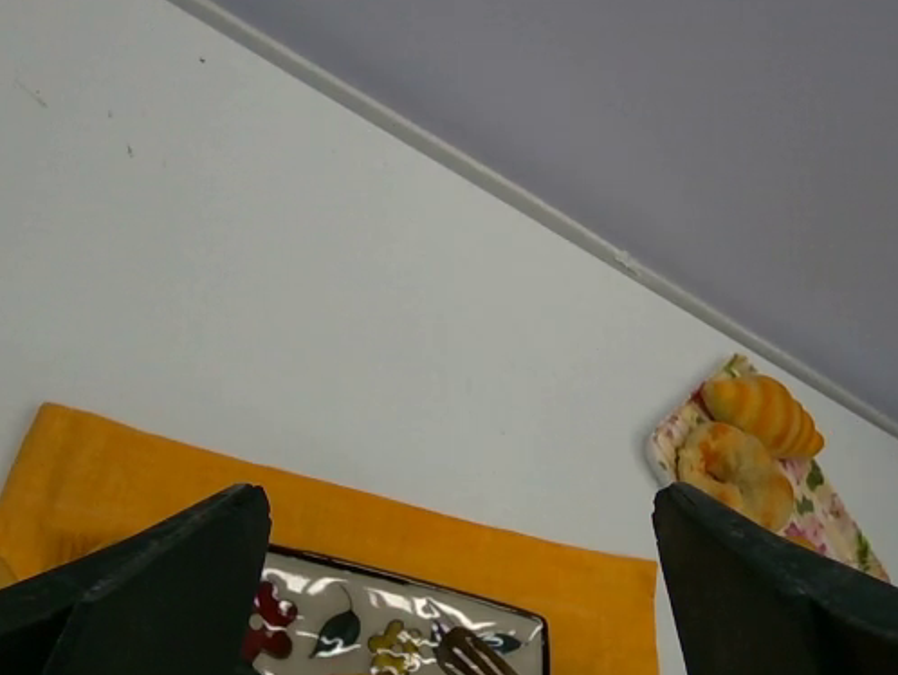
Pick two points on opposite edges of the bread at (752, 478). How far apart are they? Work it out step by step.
Physical size ≈ 10.3 cm
Edges: (685, 440), (791, 500)
Apparent size = √((791 − 685)² + (500 − 440)²) = 122 px
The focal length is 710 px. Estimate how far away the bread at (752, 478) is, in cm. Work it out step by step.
Distance from the camera = focal length × physical size / apparent size = 710 × 10.3 / 122 = 59.9 cm
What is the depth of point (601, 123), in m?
0.581
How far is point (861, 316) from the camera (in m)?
0.747
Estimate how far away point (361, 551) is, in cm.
41.1
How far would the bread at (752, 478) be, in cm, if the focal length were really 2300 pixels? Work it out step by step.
Distance from the camera = focal length × physical size / apparent size = 2300 × 10.3 / 122 = 194.2 cm
